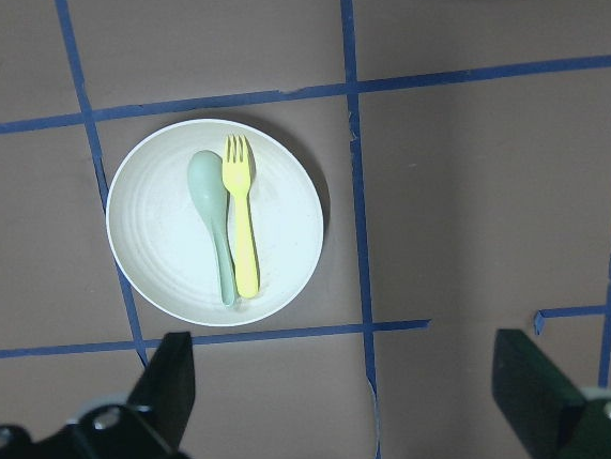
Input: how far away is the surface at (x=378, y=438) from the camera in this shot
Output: 55.3 centimeters.
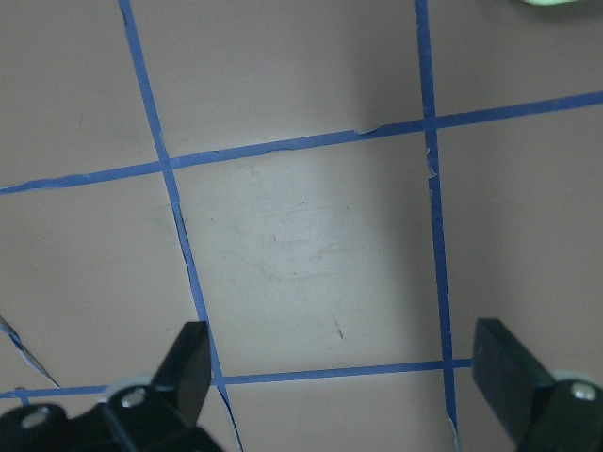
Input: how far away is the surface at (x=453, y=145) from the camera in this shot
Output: 37.6 centimeters.
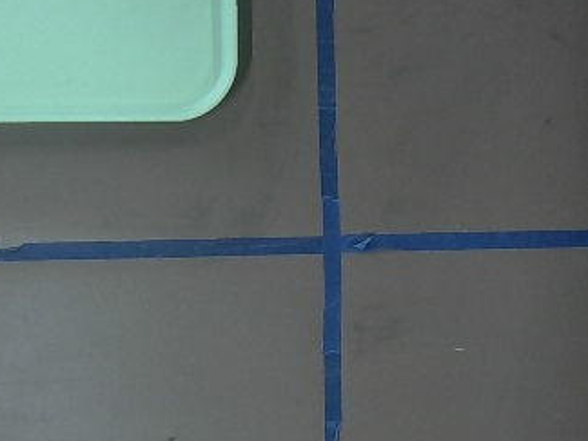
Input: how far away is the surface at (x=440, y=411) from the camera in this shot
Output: 48.7 centimeters.
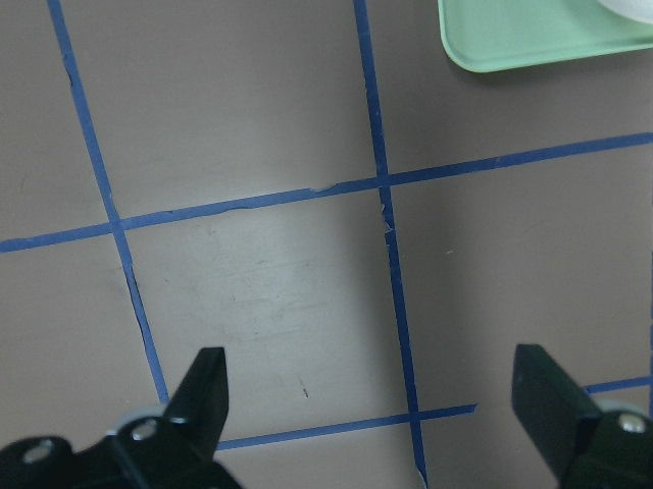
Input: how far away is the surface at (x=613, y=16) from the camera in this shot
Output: 38.4 centimeters.
